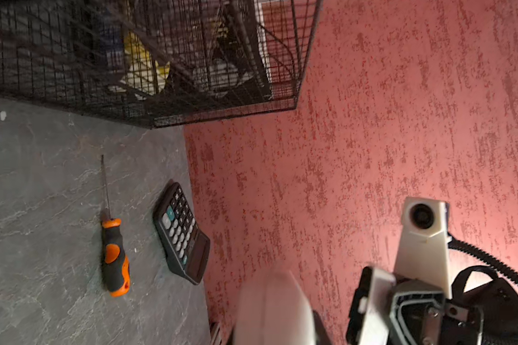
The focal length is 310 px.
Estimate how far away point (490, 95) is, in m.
0.74
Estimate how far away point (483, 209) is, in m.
0.75
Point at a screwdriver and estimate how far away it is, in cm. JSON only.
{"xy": [114, 266], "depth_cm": 34.1}
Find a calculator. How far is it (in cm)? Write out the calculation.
Location: (184, 240)
Edge pixels: (167, 188), (199, 282)
Span in pixels = sqrt((199 - 167)**2 + (282 - 188)**2) = 99 px
Actual span ~ 16.4 cm
Distance = focal length * actual span / span in pixels = 310 * 16.4 / 99 = 51.4 cm
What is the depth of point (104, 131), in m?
0.39
